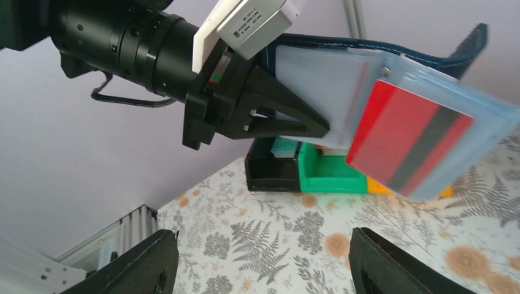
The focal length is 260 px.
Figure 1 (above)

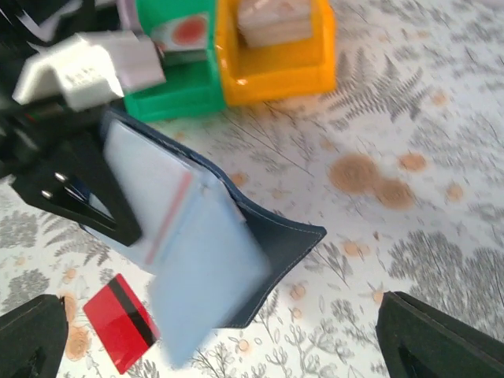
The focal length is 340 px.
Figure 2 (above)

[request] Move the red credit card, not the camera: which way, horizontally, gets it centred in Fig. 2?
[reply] right
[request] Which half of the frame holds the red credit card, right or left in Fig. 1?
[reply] right
